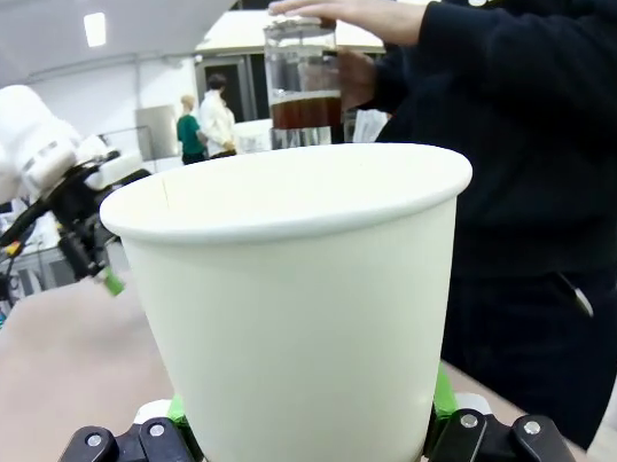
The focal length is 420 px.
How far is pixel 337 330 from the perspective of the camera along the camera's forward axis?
6.8 centimetres

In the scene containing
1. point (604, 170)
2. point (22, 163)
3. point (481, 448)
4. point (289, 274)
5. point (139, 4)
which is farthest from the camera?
point (139, 4)

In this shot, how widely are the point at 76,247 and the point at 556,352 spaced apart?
59.5 centimetres

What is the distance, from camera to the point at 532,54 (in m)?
0.310

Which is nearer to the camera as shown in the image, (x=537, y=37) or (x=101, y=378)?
(x=537, y=37)

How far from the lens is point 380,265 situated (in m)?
0.066

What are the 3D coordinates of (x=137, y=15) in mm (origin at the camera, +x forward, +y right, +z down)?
(3871, -1827, -2371)

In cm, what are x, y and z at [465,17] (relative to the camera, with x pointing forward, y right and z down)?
(34.0, 14.7, -20.2)

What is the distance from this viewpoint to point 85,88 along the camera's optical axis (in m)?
5.506

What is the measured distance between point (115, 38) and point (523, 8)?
17.796 ft

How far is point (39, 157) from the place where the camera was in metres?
0.455

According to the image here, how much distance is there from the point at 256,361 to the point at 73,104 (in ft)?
22.132

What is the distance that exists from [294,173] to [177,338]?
7.4 centimetres

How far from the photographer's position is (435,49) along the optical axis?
0.365 meters

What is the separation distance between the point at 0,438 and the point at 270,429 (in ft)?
1.540

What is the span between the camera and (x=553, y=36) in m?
0.299

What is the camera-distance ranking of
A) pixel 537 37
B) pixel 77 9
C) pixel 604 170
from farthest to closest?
1. pixel 77 9
2. pixel 604 170
3. pixel 537 37

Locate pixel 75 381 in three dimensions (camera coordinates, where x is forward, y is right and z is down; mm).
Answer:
(460, -303, 192)

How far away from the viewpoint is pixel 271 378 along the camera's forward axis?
0.071 meters

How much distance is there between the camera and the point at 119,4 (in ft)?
11.053

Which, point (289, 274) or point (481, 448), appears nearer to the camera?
point (289, 274)

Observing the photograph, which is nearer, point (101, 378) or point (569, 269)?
point (569, 269)

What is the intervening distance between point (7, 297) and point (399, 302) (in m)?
2.369
